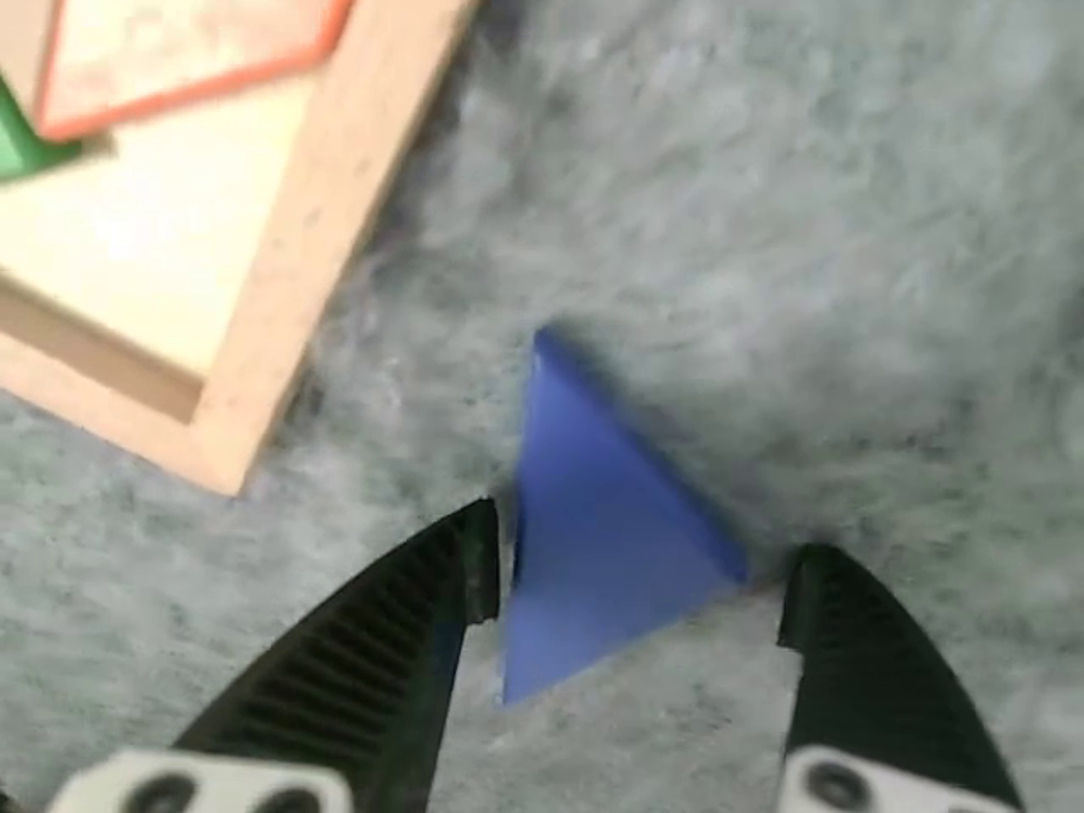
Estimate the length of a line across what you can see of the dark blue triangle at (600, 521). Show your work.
True size ≈ 3.4 cm
Opposite edges: (518, 514), (732, 534)
Size in the image = √((732 - 518)² + (534 - 514)²) = 215 px
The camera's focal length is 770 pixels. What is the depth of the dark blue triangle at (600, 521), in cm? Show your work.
Distance from the camera = focal length × true size / size in the image = 770 × 3.4 / 215 = 12.2 cm
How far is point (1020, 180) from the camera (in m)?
0.087
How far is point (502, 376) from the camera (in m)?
0.112
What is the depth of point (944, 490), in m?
0.110
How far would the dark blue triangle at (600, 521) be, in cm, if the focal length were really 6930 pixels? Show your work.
Distance from the camera = focal length × true size / size in the image = 6930 × 3.4 / 215 = 109.6 cm
